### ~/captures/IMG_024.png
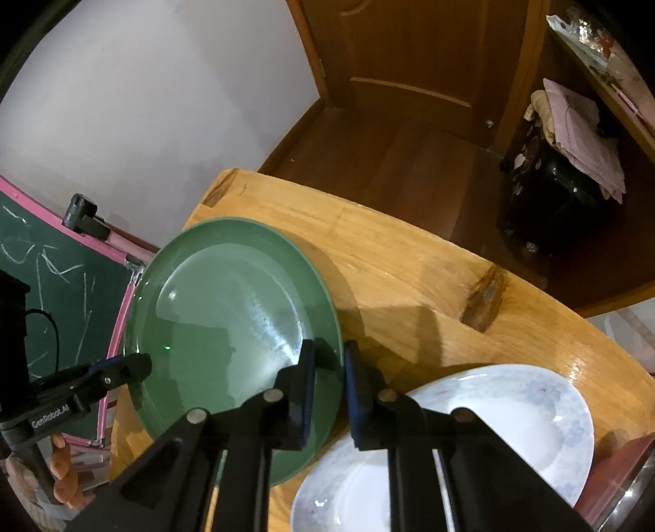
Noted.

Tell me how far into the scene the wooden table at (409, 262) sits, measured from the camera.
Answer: 13.9 cm
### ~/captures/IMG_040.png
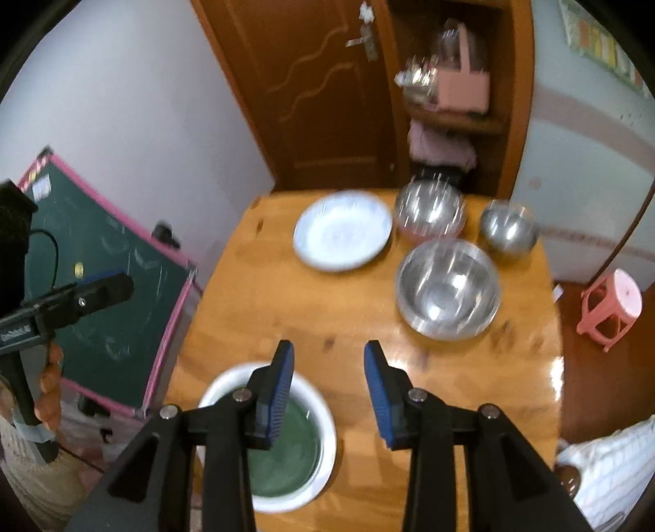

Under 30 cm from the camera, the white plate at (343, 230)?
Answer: nope
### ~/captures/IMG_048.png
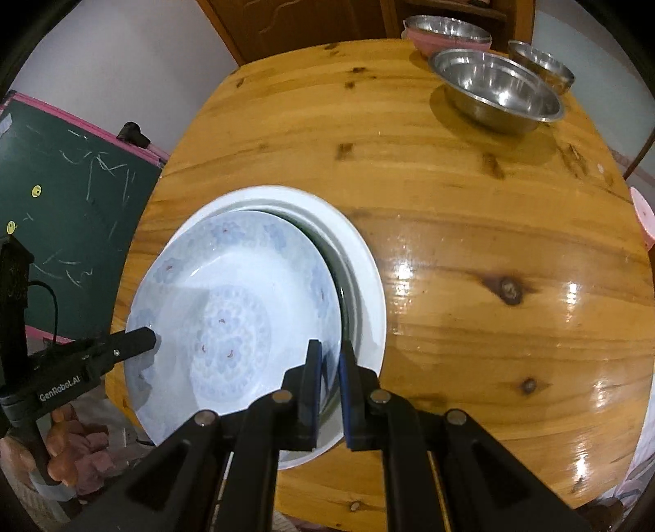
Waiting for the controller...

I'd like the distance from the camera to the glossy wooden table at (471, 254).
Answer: 15.7 cm
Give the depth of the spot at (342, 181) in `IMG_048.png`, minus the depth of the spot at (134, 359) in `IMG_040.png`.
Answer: -32.2 cm
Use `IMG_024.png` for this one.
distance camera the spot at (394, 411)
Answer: 6.9 cm
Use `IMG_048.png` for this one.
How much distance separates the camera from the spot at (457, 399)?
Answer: 13.4 cm
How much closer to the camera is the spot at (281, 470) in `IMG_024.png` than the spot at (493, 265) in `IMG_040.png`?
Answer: 19.7 cm
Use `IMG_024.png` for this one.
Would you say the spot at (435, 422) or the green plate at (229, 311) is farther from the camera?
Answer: the green plate at (229, 311)
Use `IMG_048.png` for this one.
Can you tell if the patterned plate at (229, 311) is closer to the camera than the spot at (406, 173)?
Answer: yep
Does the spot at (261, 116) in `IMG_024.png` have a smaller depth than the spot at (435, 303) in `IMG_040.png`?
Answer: nope
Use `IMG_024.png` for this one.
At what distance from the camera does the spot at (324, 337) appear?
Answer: 12.6 cm
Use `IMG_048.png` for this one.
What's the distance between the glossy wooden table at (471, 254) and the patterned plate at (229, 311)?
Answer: 17.5 cm
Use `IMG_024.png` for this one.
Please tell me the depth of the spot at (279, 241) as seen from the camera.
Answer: 13.9 cm
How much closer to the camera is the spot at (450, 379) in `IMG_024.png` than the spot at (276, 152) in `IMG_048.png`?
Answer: 14.5 cm
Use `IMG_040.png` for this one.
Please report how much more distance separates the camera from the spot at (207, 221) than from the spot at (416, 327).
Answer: 83.8 cm
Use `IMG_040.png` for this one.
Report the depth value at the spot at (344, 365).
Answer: 34.0 cm
